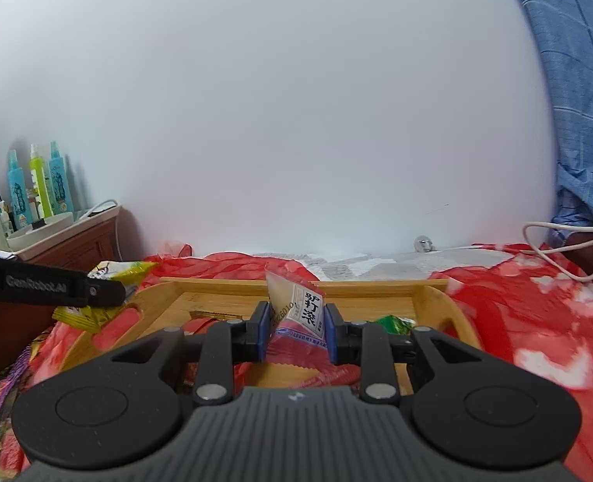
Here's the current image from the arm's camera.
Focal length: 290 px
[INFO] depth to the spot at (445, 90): 405 millimetres
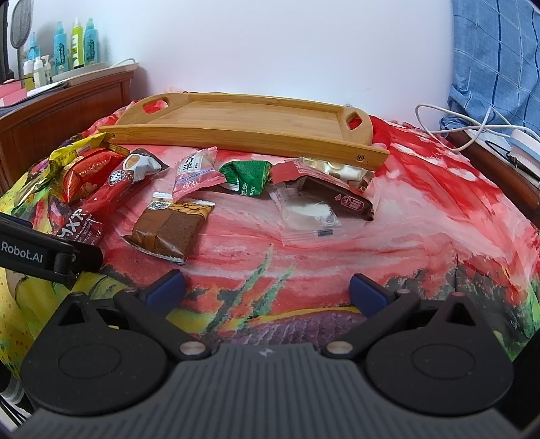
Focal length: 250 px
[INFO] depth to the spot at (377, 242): 171 millimetres
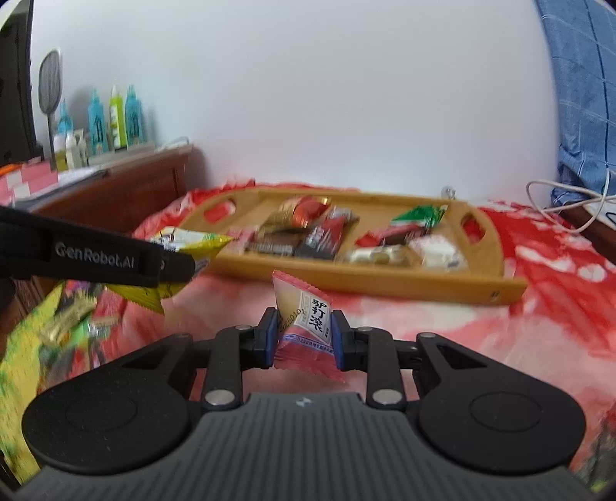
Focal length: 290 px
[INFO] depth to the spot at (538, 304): 190 millimetres
